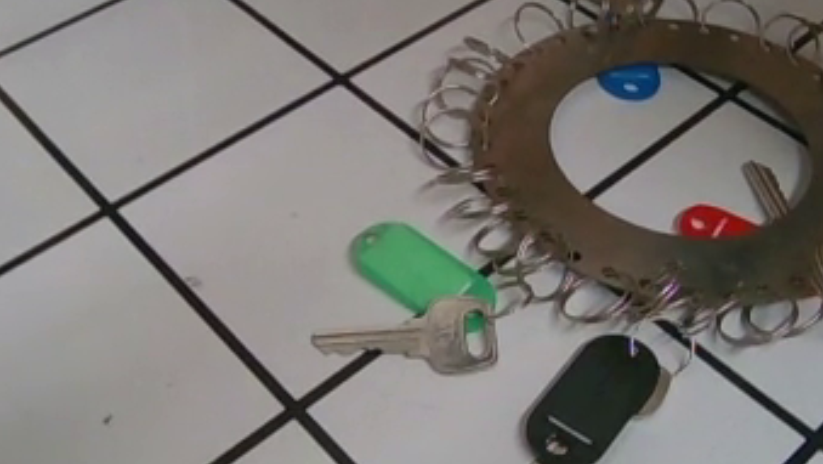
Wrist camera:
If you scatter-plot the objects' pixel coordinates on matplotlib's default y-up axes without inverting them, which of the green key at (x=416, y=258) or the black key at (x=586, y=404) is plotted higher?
the black key

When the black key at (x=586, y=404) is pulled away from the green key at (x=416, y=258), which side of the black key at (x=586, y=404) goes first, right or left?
right

